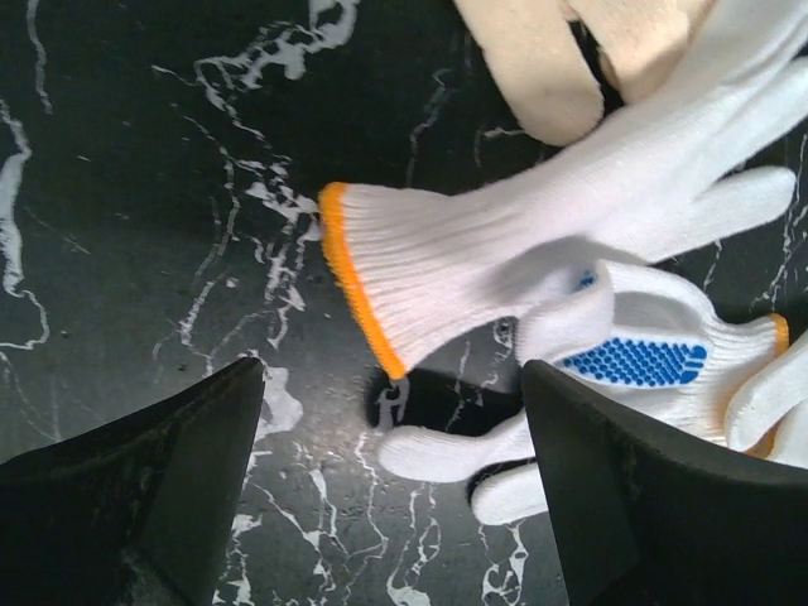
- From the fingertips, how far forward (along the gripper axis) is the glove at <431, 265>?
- 42 mm.
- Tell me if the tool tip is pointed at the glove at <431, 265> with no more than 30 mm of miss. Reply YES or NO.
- YES.
